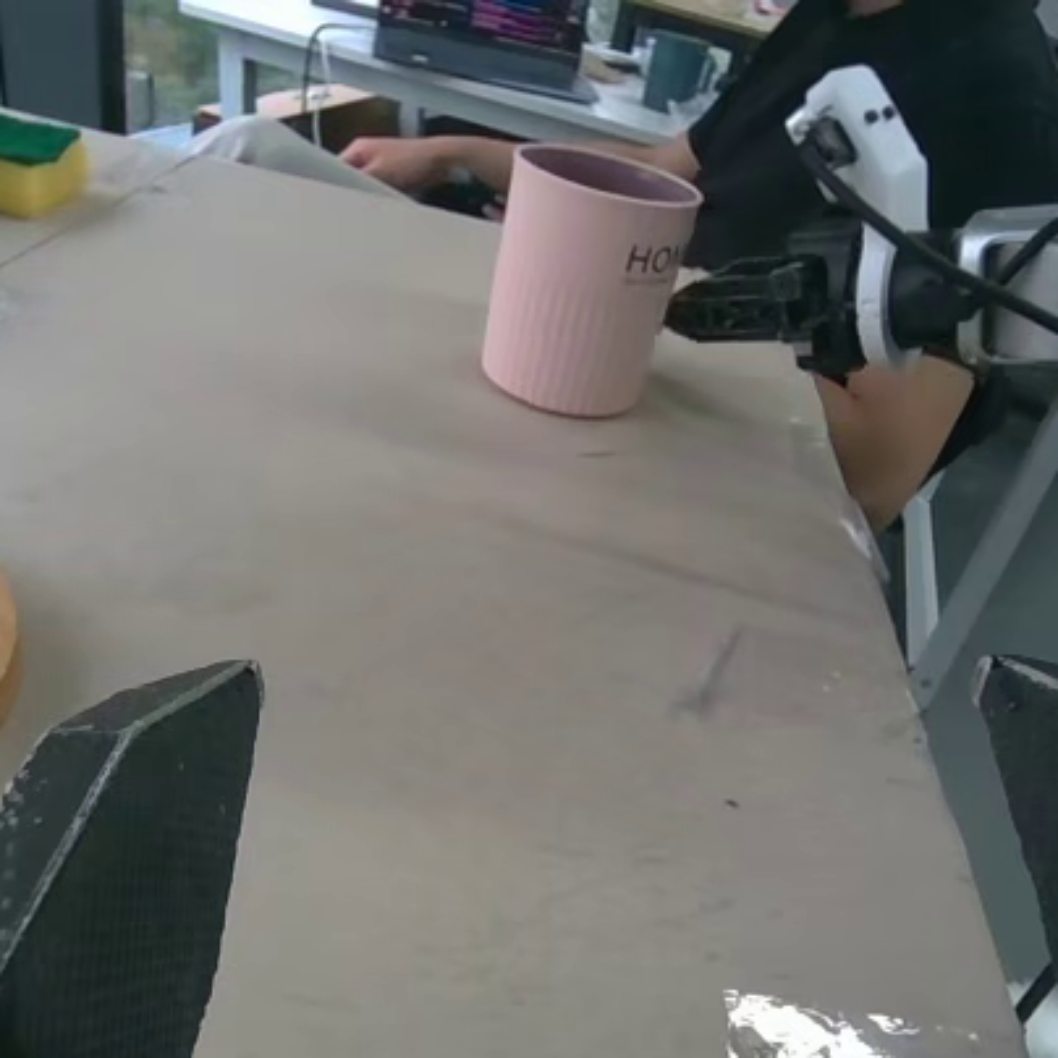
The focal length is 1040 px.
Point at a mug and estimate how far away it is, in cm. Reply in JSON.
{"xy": [587, 284], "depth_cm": 39.8}
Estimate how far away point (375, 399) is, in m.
0.412
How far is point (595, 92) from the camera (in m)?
1.236
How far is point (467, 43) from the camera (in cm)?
121.6
